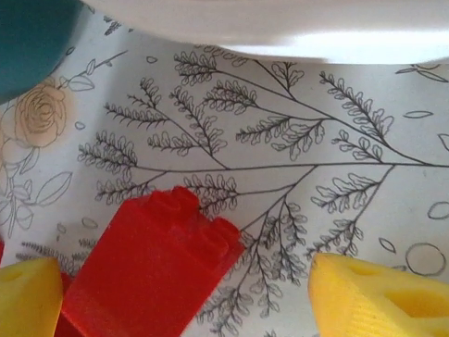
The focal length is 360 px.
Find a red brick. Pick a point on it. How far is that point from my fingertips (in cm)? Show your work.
Where the fingertips would meet: pixel (185, 275), depth ≈ 9.3 cm
Red brick: pixel (151, 272), depth ≈ 9.1 cm
Ahead = object depth − fingertip depth = 9.1 − 9.3 = -0.2 cm
Right of the fingertips ≈ -0.9 cm
Down from the fingertips ≈ -0.2 cm
Total distance = √(ahead² + right² + down²) = √((-0.2)² + (-0.9)² + (-0.2)²) = 0.9 cm
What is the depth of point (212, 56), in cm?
12.0
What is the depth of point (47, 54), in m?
0.126
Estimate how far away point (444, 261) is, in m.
0.094
